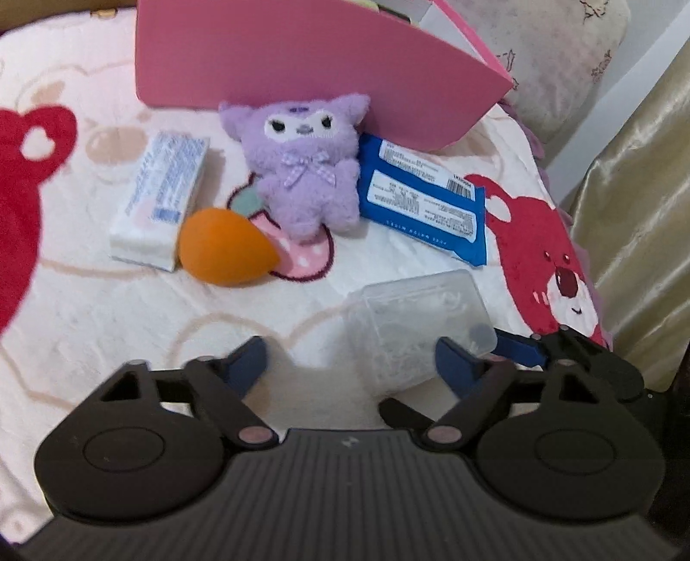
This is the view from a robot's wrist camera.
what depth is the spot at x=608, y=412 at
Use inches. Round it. 2 inches
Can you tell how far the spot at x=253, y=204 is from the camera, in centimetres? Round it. 19 centimetres
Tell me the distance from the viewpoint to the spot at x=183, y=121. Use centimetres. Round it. 20 centimetres
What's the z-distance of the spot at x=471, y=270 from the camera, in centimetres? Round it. 25 centimetres
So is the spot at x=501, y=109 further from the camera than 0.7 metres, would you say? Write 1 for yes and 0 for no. 0
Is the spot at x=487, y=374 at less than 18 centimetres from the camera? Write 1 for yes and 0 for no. 1
